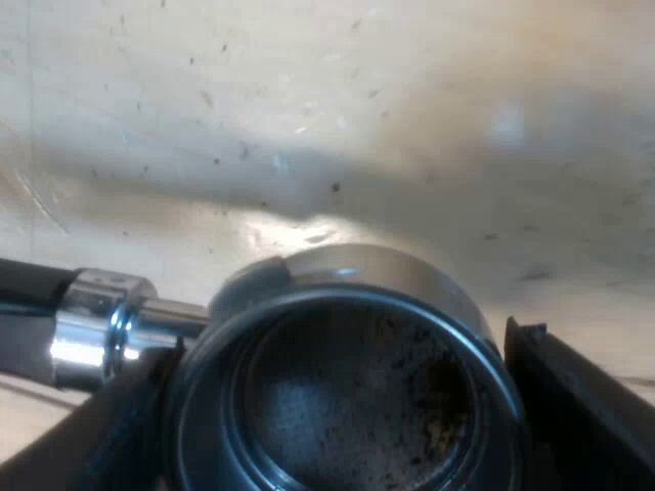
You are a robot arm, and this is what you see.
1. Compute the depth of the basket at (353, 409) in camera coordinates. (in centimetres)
around 13cm
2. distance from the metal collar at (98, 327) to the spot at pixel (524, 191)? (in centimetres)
around 12cm
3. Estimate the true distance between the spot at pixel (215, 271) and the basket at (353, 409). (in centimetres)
around 10cm
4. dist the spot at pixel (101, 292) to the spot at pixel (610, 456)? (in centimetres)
around 10cm
